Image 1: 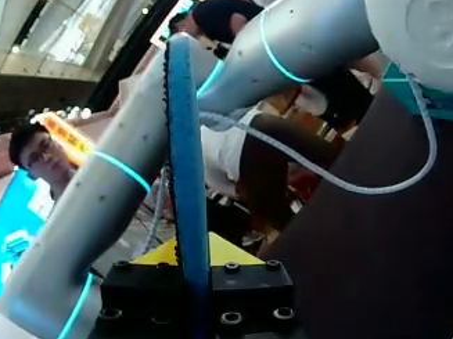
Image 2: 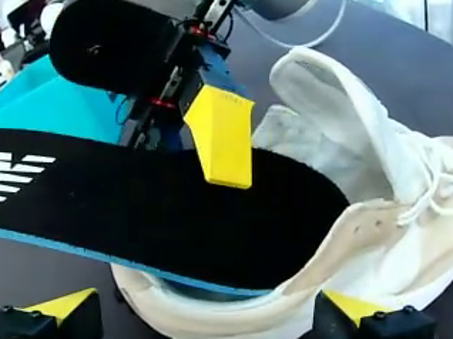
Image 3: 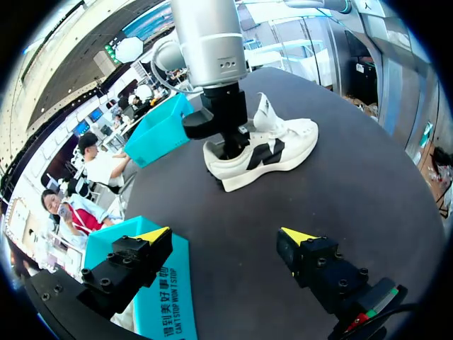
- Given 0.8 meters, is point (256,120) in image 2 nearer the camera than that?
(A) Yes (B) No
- A
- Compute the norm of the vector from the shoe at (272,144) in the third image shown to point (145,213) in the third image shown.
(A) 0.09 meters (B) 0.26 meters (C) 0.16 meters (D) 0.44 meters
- D
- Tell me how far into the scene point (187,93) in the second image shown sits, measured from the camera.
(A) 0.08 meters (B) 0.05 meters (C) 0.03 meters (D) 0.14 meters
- D
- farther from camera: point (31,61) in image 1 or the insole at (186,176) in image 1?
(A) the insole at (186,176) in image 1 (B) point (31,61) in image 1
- B
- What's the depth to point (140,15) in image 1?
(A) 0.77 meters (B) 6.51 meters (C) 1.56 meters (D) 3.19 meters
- B
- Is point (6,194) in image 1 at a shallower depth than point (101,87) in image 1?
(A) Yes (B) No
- A
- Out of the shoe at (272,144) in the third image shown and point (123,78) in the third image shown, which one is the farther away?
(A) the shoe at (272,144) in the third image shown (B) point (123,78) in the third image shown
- B
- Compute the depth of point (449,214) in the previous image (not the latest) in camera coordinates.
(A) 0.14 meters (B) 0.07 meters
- A
